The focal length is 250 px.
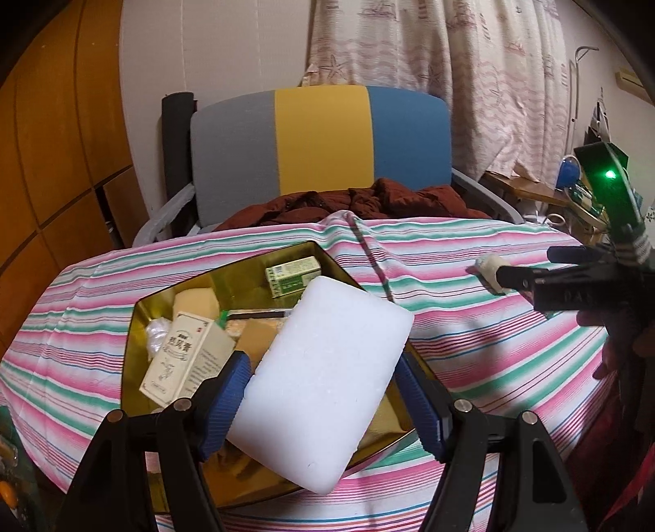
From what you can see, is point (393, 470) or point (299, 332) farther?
point (393, 470)

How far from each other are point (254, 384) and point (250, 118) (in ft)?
3.35

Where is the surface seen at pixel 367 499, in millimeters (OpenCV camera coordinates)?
(37, 175, 149)

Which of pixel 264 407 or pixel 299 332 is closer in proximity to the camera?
pixel 264 407

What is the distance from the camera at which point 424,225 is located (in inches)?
19.41

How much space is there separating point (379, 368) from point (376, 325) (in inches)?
0.87

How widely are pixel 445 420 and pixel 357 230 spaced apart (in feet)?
1.40

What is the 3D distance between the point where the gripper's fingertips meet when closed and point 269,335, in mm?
124

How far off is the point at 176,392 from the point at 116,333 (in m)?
0.24

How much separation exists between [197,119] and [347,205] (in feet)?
2.43

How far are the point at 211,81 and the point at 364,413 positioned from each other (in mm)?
1377

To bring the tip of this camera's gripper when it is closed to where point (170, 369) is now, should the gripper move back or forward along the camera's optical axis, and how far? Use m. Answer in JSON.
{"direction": "forward", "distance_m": 0.057}

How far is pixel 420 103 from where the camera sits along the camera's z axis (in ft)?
2.62

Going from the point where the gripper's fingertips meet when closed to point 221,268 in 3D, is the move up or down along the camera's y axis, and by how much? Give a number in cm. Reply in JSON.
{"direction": "up", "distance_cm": 5.8}

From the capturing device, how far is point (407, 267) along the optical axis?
38.5 cm

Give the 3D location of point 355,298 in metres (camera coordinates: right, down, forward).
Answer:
(0.017, 0.007, 0.130)

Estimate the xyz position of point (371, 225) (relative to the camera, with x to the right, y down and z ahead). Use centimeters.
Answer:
(9.9, -12.2, 49.3)

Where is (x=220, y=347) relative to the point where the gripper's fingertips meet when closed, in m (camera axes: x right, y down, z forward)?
(-0.095, 0.023, 0.088)

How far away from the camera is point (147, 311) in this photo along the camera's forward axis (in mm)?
289

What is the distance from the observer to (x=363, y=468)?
6.57 inches

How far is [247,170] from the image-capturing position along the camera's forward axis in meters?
0.90

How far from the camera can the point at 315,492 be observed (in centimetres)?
8.0

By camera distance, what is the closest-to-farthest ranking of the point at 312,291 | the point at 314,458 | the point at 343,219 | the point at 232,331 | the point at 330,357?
1. the point at 314,458
2. the point at 330,357
3. the point at 312,291
4. the point at 232,331
5. the point at 343,219

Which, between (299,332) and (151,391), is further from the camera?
(151,391)

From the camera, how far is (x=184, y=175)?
948 millimetres

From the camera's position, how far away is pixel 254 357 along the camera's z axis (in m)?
0.22

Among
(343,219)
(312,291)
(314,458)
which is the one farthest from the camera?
(343,219)
